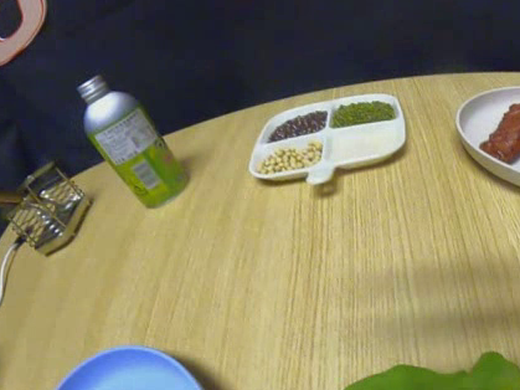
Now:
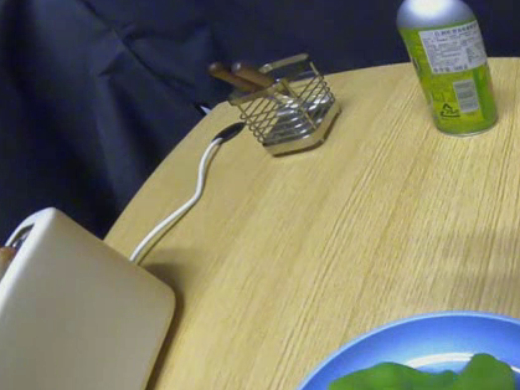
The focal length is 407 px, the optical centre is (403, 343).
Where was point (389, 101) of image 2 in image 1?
[119, 187]
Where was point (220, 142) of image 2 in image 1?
[15, 248]
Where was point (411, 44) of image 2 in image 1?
[95, 144]
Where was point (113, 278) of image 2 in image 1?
out of view
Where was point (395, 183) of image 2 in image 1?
[108, 260]
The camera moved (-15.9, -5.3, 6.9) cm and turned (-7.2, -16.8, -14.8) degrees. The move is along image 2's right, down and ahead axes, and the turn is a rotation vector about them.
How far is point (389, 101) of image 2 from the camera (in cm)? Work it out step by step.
Same point in image 1: (119, 187)
Lens distortion: too large to triangulate
Depth by eye: about 40.1 cm
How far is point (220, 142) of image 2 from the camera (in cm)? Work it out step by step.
Same point in image 1: (15, 248)
Lens distortion: too large to triangulate
Depth by eye: about 47.8 cm
